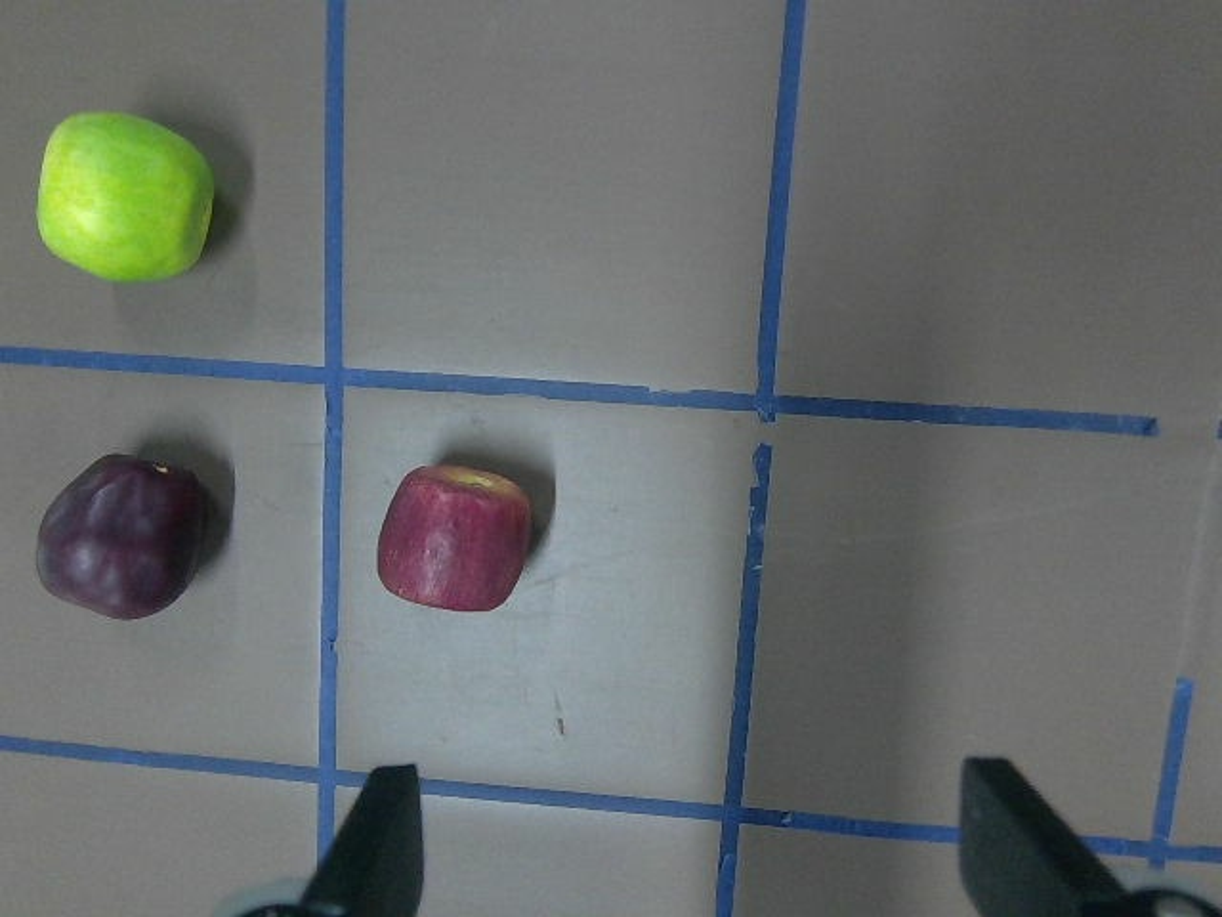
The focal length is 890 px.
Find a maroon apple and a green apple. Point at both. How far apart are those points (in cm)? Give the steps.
Maroon apple: at (121, 537), depth: about 45.3 cm
Green apple: at (125, 197), depth: about 41.9 cm
Gap in the image plane: about 16.5 cm
Depth gap = 45.3 - 41.9 = 3.4 cm
Distance = sqrt(gap in the image plane^2 + depth gap^2) = sqrt(16.5^2 + 3.4^2) = 16.8 cm
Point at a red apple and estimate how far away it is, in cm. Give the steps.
Pixel: (455, 541)
Opposite edges: (385, 520), (527, 556)
Apparent span = sqrt((527 - 385)^2 + (556 - 520)^2) = 146 px
Actual span: about 7.4 cm
Distance from the camera = focal length * actual span / apparent span = 890 * 7.4 / 146 = 45.1 cm
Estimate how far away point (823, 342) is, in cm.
47.3
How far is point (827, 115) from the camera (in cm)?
45.7
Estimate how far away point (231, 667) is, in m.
0.525
